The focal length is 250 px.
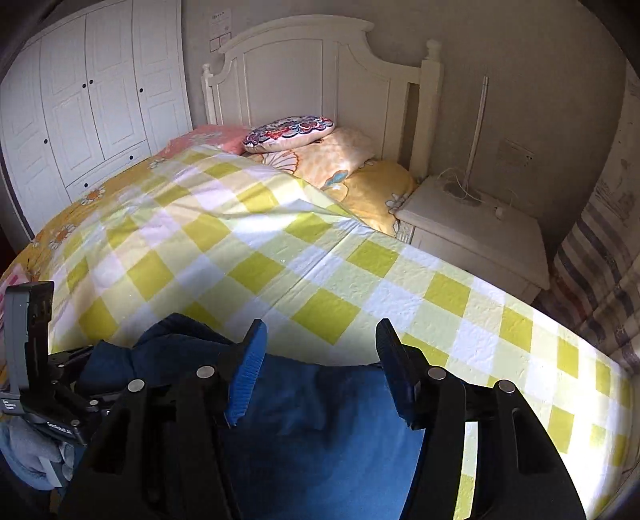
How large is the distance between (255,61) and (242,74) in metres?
0.15

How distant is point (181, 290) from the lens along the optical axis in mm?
262

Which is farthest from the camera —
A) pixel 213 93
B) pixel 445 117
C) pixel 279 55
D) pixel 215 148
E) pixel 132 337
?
pixel 213 93

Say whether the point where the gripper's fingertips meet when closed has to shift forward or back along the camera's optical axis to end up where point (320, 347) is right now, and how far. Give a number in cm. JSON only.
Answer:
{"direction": "forward", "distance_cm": 9.5}

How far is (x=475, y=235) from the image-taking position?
23.58 inches

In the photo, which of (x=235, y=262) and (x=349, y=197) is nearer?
(x=235, y=262)

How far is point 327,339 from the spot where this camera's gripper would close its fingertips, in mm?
107

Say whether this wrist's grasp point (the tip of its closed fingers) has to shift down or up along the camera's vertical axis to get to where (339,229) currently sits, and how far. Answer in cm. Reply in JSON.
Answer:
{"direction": "up", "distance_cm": 8.7}

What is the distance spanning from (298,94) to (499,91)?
36.39 inches

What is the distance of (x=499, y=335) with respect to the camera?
21.8 centimetres

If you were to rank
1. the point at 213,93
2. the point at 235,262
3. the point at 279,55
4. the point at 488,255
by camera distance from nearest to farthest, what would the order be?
the point at 235,262 → the point at 488,255 → the point at 279,55 → the point at 213,93

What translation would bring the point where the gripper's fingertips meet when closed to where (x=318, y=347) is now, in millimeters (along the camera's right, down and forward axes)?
(-4, 42, 95)

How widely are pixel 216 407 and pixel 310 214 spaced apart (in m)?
0.34

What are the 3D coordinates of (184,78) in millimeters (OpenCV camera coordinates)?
(-1163, -1567, 1390)

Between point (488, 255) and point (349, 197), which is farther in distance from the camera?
point (349, 197)

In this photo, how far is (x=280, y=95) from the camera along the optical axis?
3.540ft

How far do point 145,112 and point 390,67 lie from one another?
1.83 metres

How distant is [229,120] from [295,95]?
25.08 inches

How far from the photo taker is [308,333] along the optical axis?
23.5 cm

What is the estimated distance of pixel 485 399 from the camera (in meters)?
0.06

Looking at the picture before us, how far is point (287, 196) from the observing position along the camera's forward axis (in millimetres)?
411

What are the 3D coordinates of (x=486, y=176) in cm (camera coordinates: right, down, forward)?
(64.7, -34.8, 77.2)

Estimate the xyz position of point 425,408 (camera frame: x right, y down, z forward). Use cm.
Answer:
(3.3, 4.6, 6.4)

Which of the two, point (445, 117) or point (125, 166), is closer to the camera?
point (445, 117)

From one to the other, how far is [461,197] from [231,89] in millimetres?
1481

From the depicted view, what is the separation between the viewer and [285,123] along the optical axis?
2.861ft

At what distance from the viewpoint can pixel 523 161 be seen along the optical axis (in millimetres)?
636
